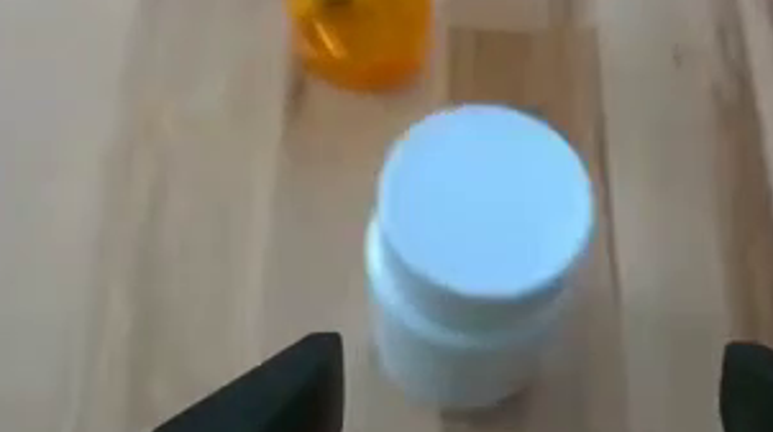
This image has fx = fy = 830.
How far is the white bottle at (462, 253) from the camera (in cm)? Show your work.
Real size ≈ 3.4 cm
Opposite edges: (372, 225), (570, 288)
Size in the image = √((570 − 372)² + (288 − 225)²) = 208 px
Distance from the camera = focal length × real size / size in the image = 830 × 3.4 / 208 = 13.6 cm
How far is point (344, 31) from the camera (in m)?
0.21
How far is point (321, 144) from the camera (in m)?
0.22
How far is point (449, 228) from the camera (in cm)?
13.3
